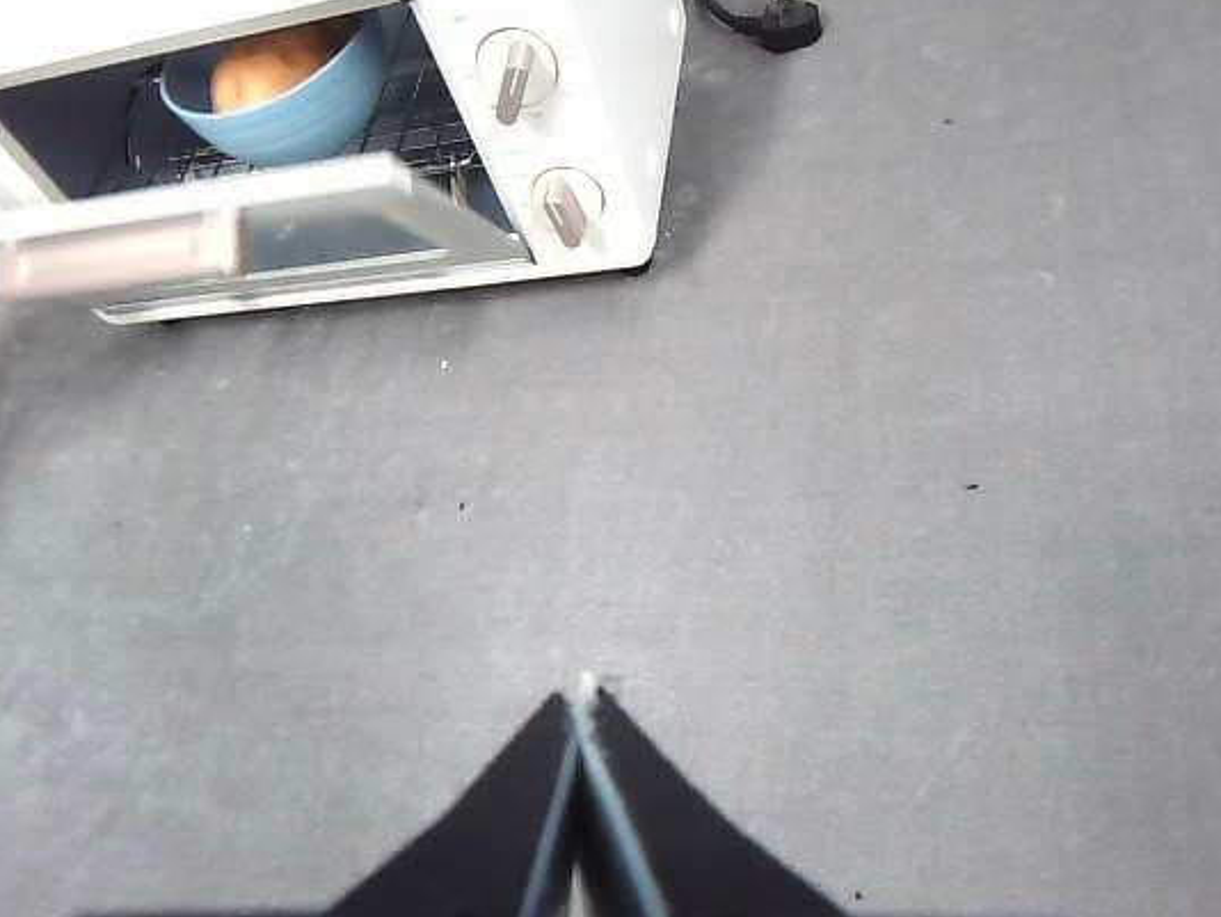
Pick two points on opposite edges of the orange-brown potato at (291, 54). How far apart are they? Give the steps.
True span ~ 7.2 cm
Opposite edges: (212, 83), (347, 35)
Span in pixels = sqrt((347 - 212)**2 + (83 - 35)**2) = 143 px
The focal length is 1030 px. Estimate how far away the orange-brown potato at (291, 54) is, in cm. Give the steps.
Depth = focal length * true span / span in pixels = 1030 * 7.2 / 143 = 51.9 cm
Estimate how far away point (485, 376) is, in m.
0.578
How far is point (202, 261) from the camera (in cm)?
46.3
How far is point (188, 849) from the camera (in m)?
0.475
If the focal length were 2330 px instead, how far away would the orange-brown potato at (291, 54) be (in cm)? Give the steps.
Depth = focal length * true span / span in pixels = 2330 * 7.2 / 143 = 117.3 cm
